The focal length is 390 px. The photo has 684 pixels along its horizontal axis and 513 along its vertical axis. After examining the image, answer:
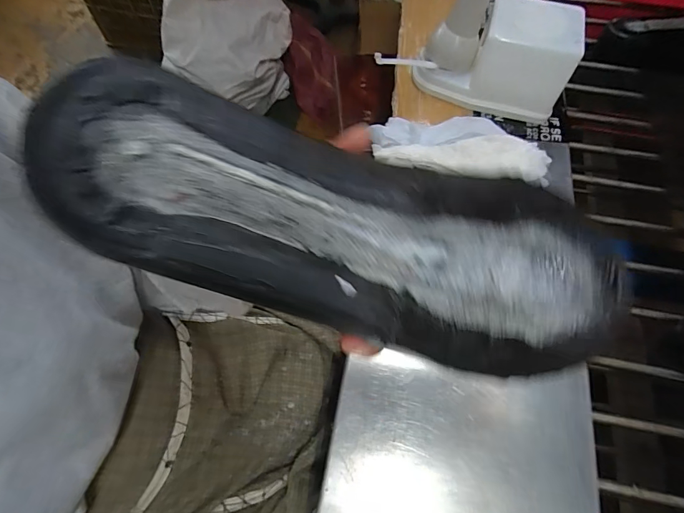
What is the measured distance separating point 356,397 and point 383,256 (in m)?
0.264

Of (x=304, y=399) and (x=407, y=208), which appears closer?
(x=407, y=208)

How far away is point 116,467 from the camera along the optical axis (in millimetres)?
336

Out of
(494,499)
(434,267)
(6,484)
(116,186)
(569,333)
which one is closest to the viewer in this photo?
(116,186)

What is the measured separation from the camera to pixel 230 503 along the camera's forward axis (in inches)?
16.30

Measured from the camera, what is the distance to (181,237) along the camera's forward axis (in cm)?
12.8

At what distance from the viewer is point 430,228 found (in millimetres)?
159

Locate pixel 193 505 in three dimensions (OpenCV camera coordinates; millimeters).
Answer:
(-152, 255, 401)

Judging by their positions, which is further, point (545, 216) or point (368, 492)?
point (368, 492)

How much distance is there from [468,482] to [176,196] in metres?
0.351

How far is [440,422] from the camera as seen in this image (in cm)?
36.7

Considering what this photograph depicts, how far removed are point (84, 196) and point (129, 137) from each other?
2.3 centimetres

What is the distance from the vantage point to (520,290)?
17.1 cm

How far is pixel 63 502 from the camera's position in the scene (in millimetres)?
266

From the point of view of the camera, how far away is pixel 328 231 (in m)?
0.144

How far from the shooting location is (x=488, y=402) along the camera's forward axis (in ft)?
1.231

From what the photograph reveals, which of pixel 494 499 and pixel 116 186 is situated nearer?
pixel 116 186

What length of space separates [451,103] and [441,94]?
1.9 cm

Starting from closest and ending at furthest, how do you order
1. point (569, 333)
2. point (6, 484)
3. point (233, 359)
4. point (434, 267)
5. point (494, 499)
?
1. point (434, 267)
2. point (569, 333)
3. point (6, 484)
4. point (494, 499)
5. point (233, 359)

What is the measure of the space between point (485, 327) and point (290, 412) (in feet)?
1.233

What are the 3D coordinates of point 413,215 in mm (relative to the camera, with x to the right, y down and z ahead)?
(29, -16, 157)

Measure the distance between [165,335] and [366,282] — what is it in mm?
344

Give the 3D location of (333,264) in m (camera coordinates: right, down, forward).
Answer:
(-0.003, 0.003, 0.144)
